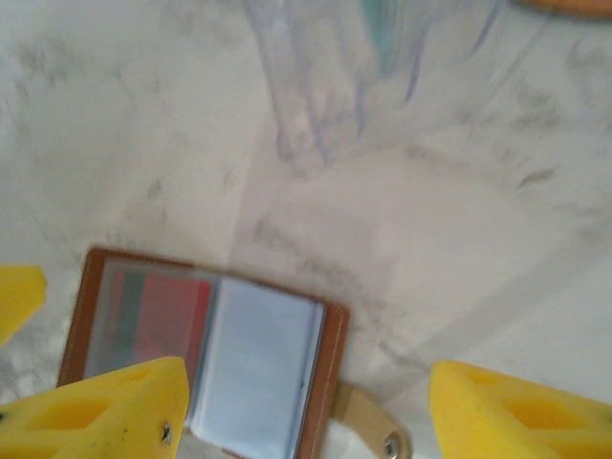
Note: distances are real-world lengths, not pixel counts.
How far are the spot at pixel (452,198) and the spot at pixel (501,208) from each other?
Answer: The Euclidean distance from the spot at pixel (452,198) to the spot at pixel (501,208) measures 23mm.
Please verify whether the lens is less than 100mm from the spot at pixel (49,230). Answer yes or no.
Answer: no
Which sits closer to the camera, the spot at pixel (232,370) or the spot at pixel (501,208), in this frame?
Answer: Comparing the spot at pixel (232,370) with the spot at pixel (501,208), the nearer to the camera is the spot at pixel (501,208).
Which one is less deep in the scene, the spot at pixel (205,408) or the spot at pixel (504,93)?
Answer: Out of the spot at pixel (205,408) and the spot at pixel (504,93), closest to the camera is the spot at pixel (504,93).
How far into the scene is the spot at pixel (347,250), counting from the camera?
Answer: The depth at the spot at pixel (347,250) is 206mm.
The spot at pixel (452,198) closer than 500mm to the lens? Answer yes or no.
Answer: yes
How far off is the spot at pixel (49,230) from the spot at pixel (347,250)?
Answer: The distance separating the spot at pixel (347,250) and the spot at pixel (49,230) is roughly 234mm.
